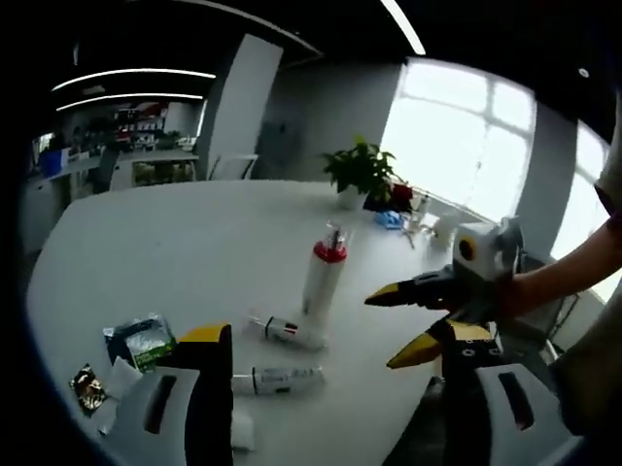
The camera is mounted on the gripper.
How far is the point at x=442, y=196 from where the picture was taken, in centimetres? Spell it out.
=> two hundred centimetres
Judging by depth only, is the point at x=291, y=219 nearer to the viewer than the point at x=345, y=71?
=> yes
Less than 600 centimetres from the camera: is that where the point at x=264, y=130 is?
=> yes
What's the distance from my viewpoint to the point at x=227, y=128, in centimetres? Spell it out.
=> two hundred fourteen centimetres
